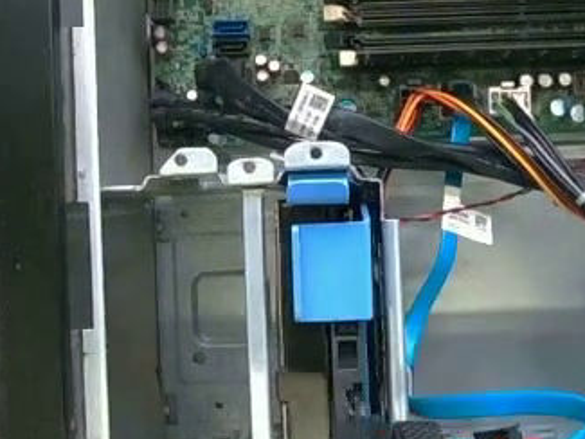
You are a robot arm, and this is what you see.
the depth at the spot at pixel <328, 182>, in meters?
0.190 meters

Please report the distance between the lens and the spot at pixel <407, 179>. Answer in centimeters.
28.6 centimeters

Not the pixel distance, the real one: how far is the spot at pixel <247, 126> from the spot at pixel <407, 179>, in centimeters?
6.7 centimeters

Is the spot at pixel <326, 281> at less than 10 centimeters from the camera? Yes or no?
no

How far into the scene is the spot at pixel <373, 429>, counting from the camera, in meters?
0.164 meters

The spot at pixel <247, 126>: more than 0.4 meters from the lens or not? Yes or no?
no

